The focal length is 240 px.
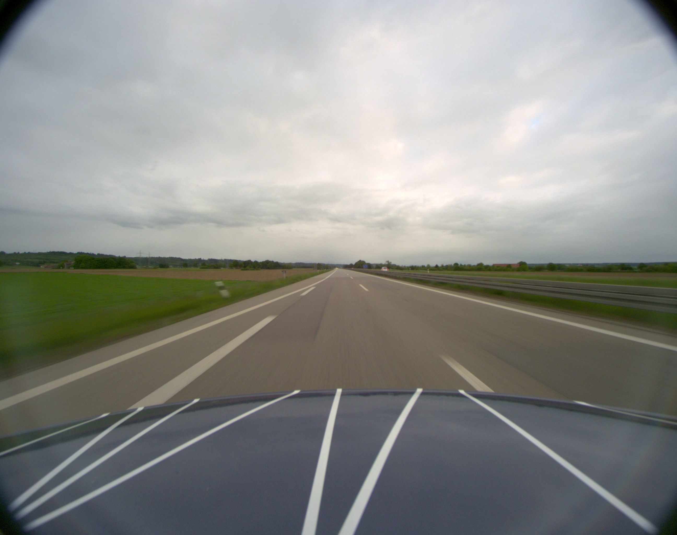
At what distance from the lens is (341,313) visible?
8712 millimetres

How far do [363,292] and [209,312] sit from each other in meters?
9.05

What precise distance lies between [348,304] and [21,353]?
893 centimetres

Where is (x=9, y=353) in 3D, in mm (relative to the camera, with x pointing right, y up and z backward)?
(-5915, -1495, -4259)

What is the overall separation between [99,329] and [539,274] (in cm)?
3737

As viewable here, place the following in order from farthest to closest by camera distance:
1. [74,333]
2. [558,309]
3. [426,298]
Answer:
[426,298]
[558,309]
[74,333]

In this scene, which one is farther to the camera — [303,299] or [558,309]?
[303,299]

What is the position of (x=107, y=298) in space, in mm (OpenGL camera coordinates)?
(-21333, -2632, -21846)

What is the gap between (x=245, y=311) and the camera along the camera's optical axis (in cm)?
967

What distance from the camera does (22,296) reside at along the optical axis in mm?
23400

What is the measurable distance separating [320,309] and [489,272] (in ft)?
130

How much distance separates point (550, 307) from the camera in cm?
838

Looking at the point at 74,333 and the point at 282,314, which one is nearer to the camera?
the point at 74,333

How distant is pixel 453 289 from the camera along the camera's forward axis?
50.2 ft

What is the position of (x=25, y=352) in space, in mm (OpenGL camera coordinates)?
(-5882, -1537, -4457)

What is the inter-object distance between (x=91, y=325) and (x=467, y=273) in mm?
48603

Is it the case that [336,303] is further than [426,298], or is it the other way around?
[426,298]

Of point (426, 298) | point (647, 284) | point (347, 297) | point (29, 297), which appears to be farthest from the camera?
point (29, 297)

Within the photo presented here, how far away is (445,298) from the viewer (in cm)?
1186

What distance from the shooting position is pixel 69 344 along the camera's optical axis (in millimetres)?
5104

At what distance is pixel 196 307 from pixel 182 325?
2041 millimetres

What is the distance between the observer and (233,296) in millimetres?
13055

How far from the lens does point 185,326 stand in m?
7.31
